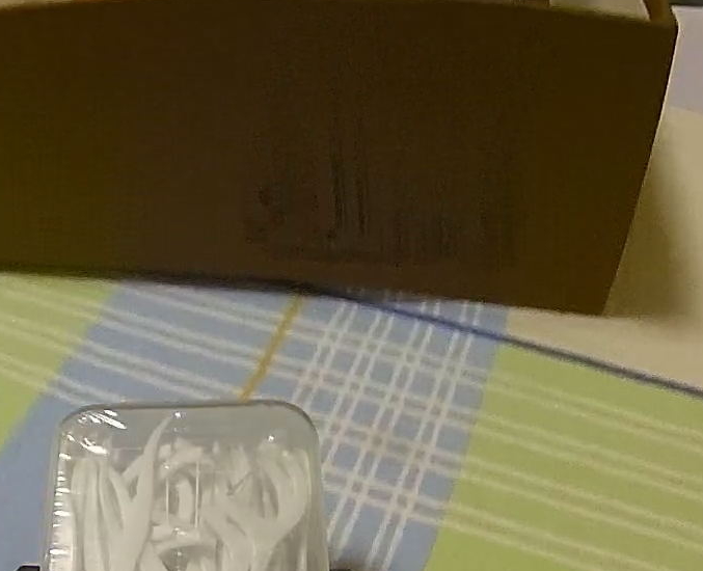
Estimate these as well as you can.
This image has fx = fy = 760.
Please give distance of the point at (545, 52) from the point at (253, 283).
Options: 0.032 m | 0.304 m | 0.068 m | 0.144 m
=> 0.144 m
Compute the depth of the point at (693, 480) in camera coordinates.
Options: 0.023 m | 0.231 m | 0.108 m | 0.050 m
=> 0.231 m
how far the point at (693, 480) from the point at (582, 365)
Options: 0.030 m | 0.056 m
=> 0.056 m
How far do you reckon the point at (468, 132) is from the point at (59, 364)?
Options: 0.164 m | 0.351 m
=> 0.164 m
